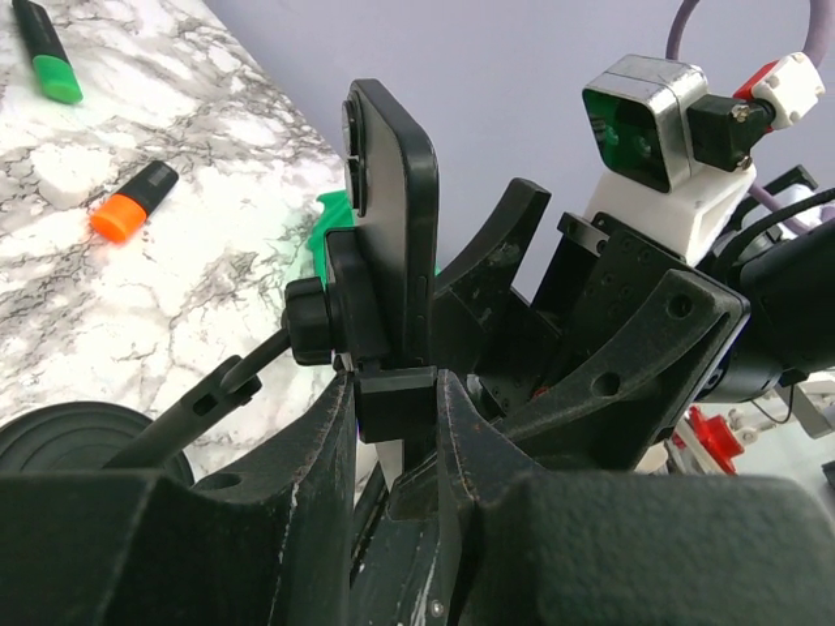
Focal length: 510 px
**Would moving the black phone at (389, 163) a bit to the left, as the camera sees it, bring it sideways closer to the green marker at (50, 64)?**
Yes.

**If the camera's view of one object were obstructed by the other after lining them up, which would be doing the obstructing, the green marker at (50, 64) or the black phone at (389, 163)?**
The black phone.

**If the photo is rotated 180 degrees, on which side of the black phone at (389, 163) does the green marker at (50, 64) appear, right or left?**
Right.

